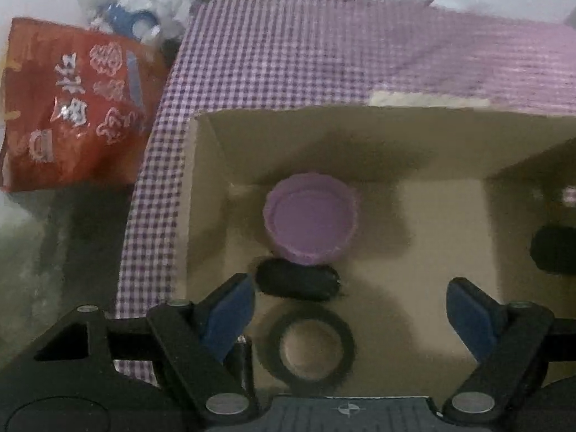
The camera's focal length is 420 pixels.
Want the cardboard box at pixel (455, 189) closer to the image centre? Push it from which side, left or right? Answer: right
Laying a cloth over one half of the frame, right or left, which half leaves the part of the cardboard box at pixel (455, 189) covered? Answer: right
